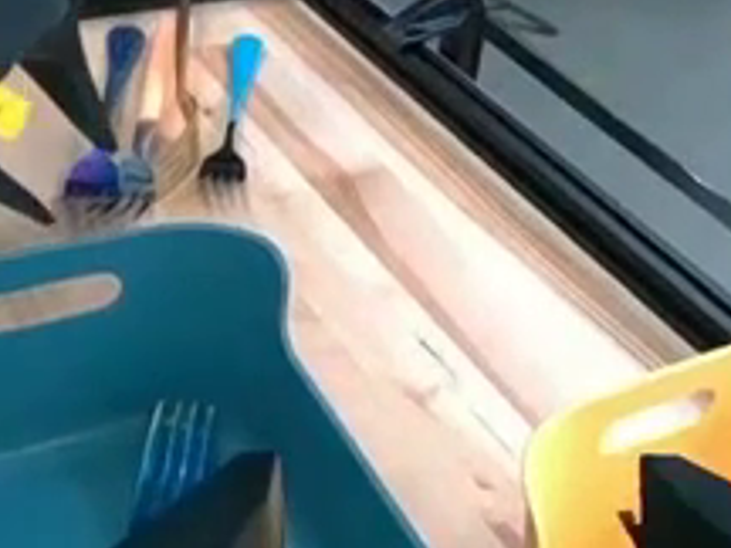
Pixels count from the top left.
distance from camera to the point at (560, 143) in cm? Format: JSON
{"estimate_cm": 227.4}
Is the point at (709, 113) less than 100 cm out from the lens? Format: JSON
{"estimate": false}
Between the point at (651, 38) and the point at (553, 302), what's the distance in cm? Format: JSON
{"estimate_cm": 241.5}
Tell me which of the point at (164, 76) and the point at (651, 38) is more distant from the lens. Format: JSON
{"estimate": "point at (651, 38)"}
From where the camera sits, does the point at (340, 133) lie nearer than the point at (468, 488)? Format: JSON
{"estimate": false}
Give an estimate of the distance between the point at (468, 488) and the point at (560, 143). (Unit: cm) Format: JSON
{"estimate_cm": 194.6}
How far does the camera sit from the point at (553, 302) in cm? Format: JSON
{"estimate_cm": 48.1}
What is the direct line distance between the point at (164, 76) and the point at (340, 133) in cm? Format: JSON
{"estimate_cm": 10.2}
